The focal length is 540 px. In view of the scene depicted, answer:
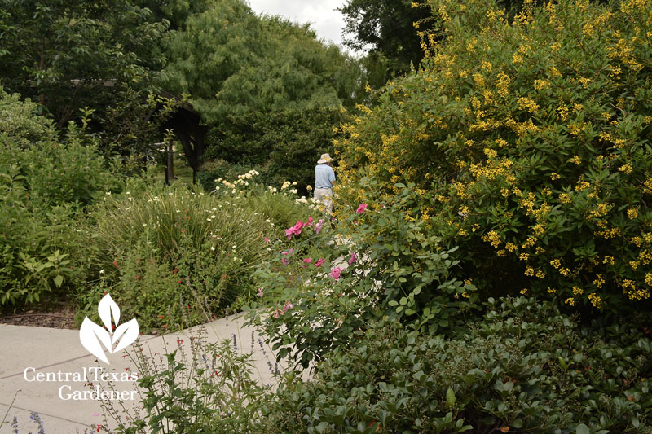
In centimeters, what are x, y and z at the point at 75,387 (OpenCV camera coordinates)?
(-174, 119, 378)

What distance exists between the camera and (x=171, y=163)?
89.5ft

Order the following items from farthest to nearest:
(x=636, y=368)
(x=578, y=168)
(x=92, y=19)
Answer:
(x=92, y=19) > (x=578, y=168) > (x=636, y=368)

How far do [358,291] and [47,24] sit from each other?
10.2m

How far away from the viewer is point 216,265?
582 cm

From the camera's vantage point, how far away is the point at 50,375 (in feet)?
13.0

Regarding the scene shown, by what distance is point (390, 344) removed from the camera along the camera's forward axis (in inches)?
98.1

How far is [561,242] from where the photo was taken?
9.13 feet

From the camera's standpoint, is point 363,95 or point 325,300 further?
point 363,95

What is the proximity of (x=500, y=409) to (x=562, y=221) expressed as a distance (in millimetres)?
1115

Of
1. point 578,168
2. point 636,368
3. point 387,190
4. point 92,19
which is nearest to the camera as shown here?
point 636,368

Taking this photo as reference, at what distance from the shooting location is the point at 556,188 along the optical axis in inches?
118

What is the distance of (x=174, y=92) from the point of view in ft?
67.7

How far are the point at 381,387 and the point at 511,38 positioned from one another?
2464 millimetres

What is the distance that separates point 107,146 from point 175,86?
10.0 meters

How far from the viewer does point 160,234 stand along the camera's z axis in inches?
231

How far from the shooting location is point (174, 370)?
8.14 ft

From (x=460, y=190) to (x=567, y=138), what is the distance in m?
0.61

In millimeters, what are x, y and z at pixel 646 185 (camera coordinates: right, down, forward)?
(1514, -150, 2572)

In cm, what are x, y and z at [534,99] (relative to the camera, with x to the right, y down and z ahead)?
(120, -68, 314)

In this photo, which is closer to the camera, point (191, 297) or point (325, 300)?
point (325, 300)

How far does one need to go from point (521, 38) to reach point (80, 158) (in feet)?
19.4

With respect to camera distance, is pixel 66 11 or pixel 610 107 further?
pixel 66 11
